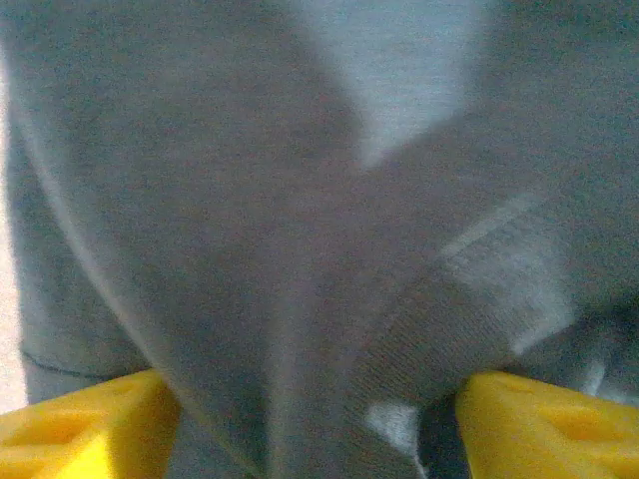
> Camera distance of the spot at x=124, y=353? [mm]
Approximately 94 millimetres.
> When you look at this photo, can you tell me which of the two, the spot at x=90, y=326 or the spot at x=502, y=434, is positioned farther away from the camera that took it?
The spot at x=90, y=326 is the more distant one.
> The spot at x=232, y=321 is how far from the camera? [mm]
It's 86 millimetres away.
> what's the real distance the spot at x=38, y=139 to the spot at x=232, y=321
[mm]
Looks like 63 millimetres.
